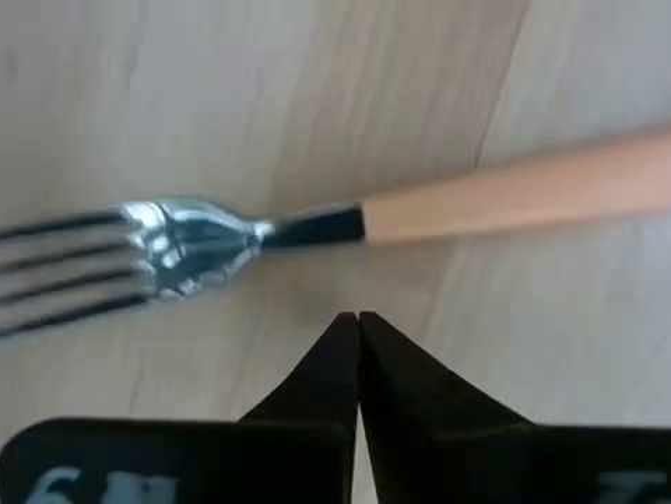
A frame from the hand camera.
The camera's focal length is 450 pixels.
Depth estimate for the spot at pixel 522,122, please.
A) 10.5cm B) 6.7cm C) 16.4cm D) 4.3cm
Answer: A
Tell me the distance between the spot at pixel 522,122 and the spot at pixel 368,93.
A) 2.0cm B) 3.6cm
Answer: B
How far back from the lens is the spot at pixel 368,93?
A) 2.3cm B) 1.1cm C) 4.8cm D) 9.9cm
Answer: D
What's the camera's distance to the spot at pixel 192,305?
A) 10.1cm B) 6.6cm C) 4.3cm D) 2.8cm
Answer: A
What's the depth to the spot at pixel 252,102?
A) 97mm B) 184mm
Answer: A
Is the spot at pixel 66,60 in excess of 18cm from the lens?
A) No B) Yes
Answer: A
